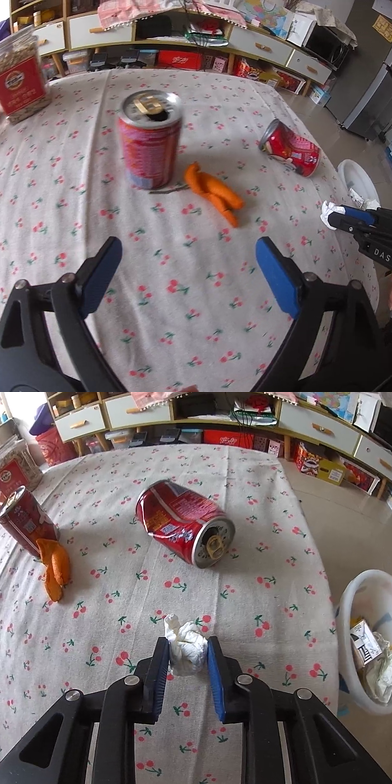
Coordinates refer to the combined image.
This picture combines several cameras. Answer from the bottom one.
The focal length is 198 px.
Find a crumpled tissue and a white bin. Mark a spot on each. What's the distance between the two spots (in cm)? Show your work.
Crumpled tissue: pixel (186, 649), depth: about 11.6 cm
White bin: pixel (347, 598), depth: about 16.5 cm
Gap across the image: about 17.7 cm
Depth gap = 16.5 - 11.6 = 4.9 cm
Straight-line distance = sqrt(gap across the image^2 + depth gap^2) = sqrt(17.7^2 + 4.9^2) = 18.4 cm
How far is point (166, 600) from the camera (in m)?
0.159
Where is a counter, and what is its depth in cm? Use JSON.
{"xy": [123, 463], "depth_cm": 27.4}
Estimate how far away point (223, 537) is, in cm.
15.7
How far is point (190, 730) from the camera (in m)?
0.113
